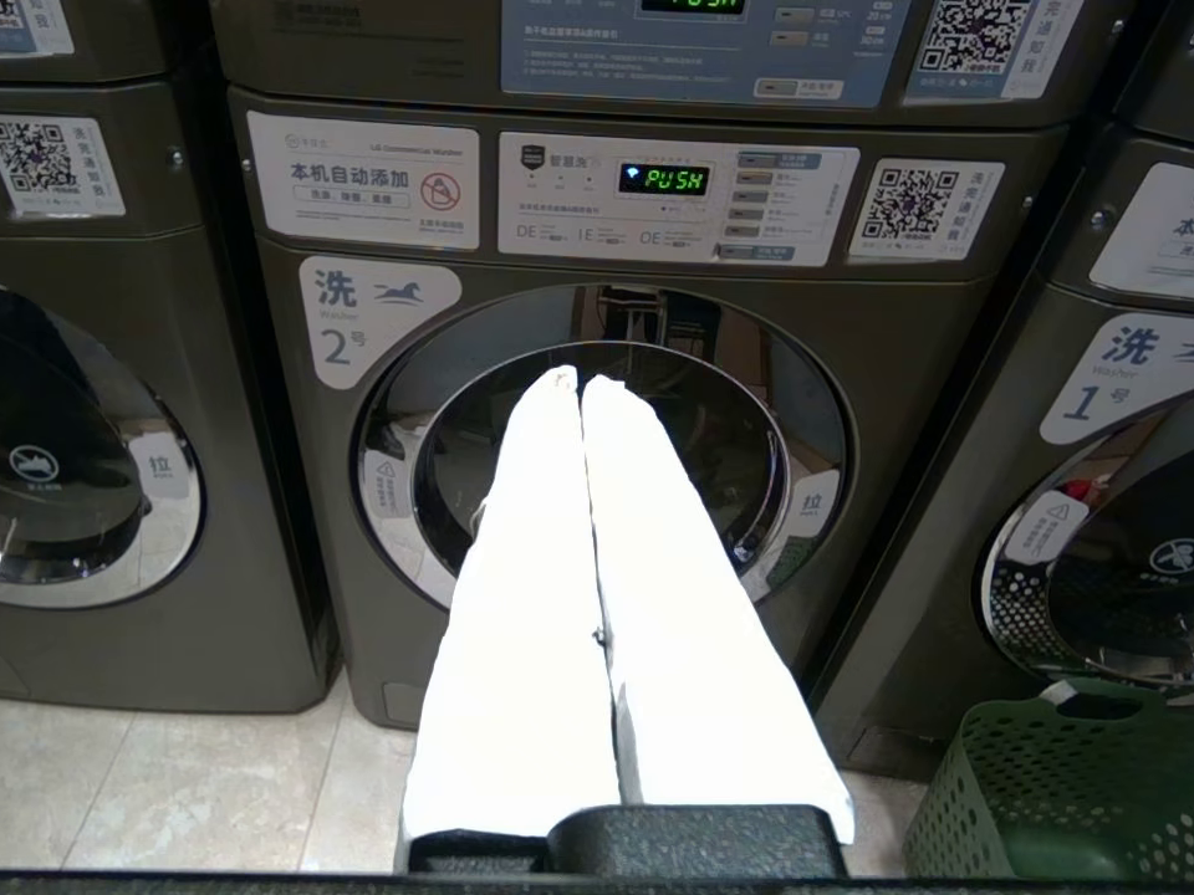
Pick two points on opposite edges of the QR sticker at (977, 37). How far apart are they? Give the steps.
True size ~ 6.5 cm
Edge pixels: (925, 37), (1018, 37)
Size in pixels = 1018 - 925 = 93 px
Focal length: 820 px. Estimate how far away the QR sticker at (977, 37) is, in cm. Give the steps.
Depth = focal length * true size / size in pixels = 820 * 6.5 / 93 = 57.3 cm
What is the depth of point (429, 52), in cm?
59.7
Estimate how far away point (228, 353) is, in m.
0.850
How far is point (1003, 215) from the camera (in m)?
0.672
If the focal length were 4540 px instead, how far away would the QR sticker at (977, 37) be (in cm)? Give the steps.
Depth = focal length * true size / size in pixels = 4540 * 6.5 / 93 = 317.3 cm
